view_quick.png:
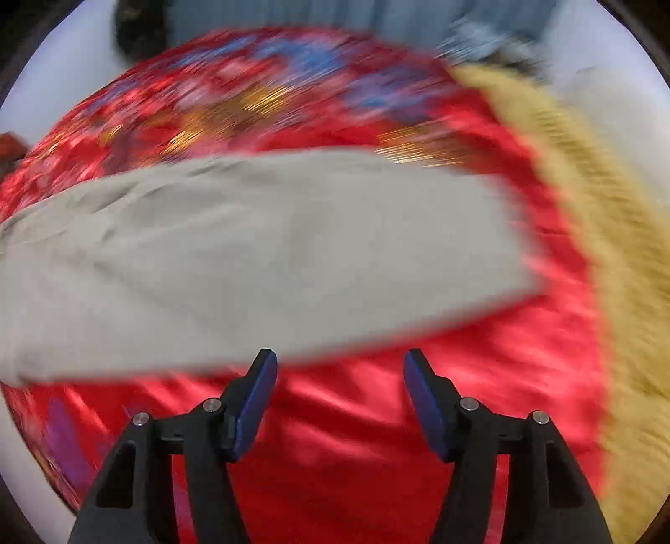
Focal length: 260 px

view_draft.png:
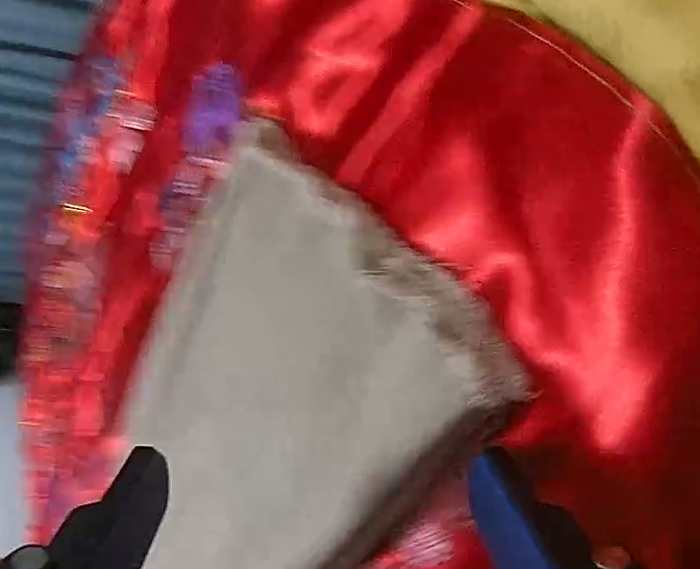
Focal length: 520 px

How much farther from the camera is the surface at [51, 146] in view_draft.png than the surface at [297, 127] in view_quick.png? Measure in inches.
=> 46.6
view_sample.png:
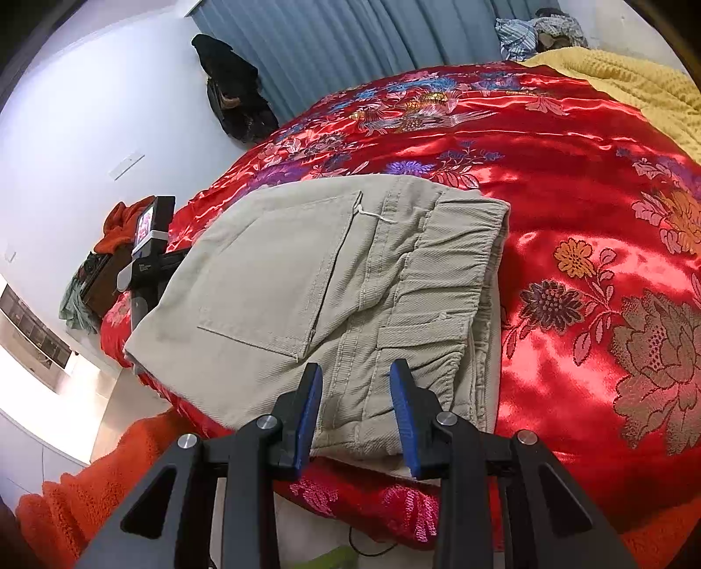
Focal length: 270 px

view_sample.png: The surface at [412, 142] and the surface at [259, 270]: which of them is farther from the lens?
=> surface at [412, 142]
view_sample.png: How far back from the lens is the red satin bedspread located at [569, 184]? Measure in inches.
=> 6.4
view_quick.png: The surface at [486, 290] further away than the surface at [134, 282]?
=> yes
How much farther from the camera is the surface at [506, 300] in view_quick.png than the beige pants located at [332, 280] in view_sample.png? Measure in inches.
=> 3.1
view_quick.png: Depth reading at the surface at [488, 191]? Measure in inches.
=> 12.2
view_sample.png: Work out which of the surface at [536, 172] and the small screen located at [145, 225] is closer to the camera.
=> surface at [536, 172]
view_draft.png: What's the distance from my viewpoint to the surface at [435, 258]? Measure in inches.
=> 6.0
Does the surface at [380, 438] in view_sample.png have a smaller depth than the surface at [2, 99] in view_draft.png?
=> yes
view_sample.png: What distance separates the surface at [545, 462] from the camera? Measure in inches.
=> 2.0
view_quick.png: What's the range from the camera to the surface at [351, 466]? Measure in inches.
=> 5.9
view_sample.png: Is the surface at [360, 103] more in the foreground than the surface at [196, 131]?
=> yes
